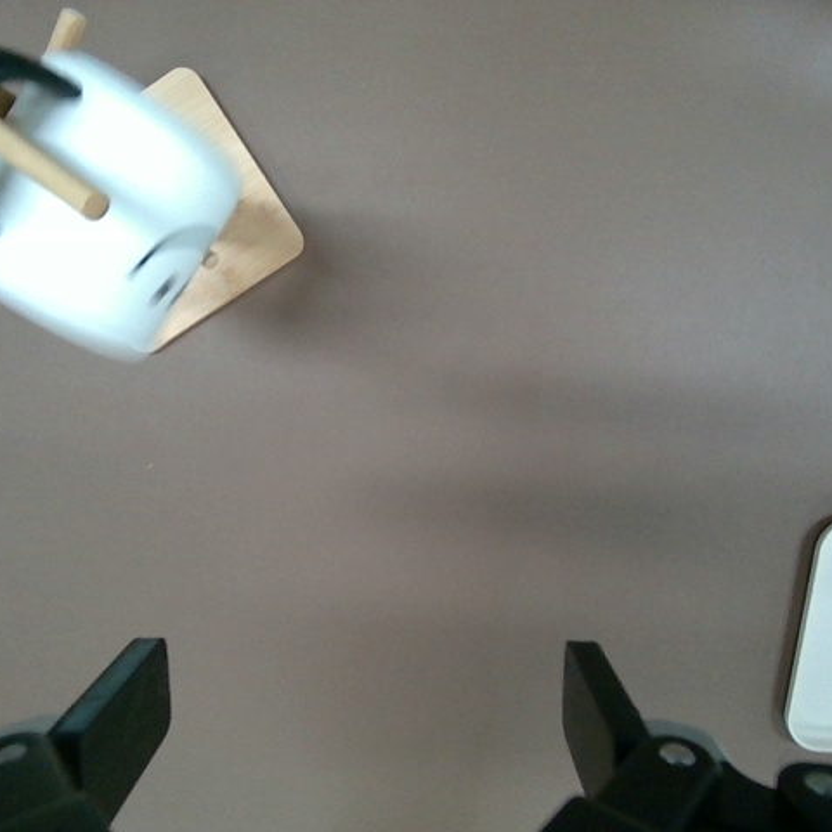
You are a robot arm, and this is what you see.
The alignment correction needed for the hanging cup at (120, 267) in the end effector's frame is 94mm left and 111mm up.
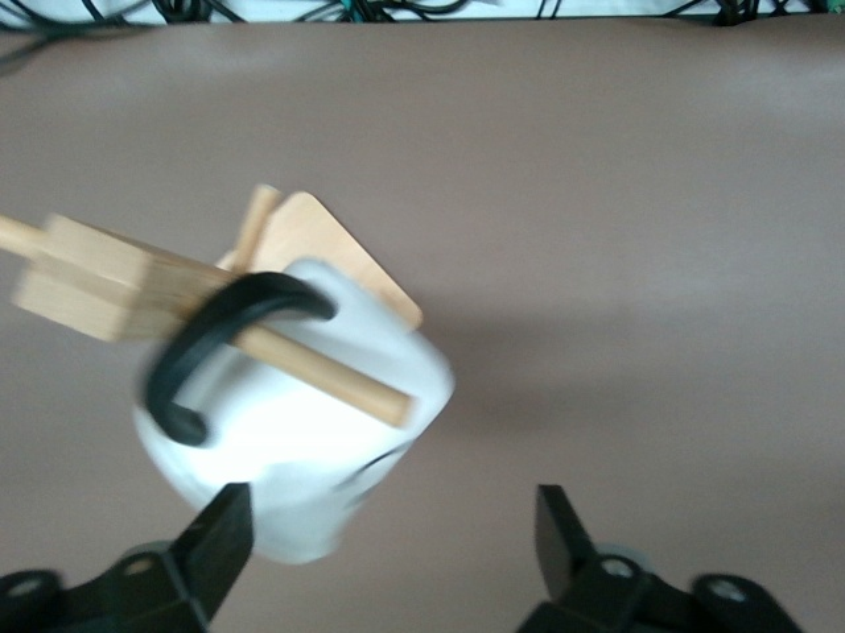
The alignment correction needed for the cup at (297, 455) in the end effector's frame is 34mm left and 15mm up.
